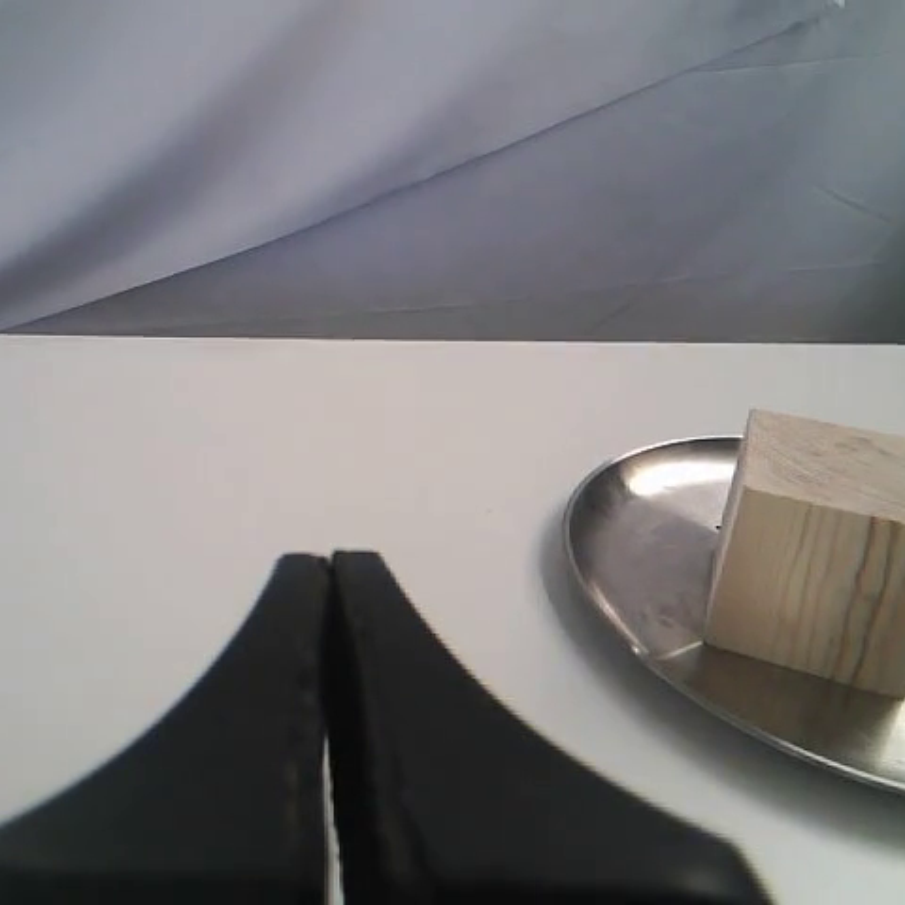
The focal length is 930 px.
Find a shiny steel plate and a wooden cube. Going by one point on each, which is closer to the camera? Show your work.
Shiny steel plate: at (640, 523), depth ≈ 47.8 cm
Wooden cube: at (821, 566), depth ≈ 36.5 cm
Comparison: 36.5 < 47.8
Answer: wooden cube
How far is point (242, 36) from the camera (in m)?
0.916
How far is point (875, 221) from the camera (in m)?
1.042
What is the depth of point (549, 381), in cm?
62.5
